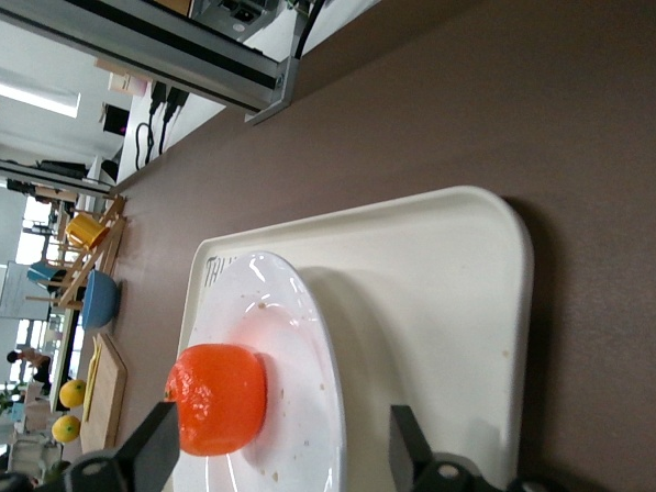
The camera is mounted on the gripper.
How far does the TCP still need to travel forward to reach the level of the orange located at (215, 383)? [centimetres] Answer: 10.1
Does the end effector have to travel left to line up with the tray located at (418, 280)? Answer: No
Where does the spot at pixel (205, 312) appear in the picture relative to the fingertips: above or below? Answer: Above
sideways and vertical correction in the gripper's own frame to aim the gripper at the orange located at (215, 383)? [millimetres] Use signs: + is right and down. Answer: [-50, 26]
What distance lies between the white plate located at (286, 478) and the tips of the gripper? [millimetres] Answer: 110
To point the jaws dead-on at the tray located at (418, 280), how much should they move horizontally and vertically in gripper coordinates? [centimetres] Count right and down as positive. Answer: [5.9, -4.8]
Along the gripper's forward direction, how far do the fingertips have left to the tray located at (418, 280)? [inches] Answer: 1.6
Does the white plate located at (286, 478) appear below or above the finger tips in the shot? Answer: Below
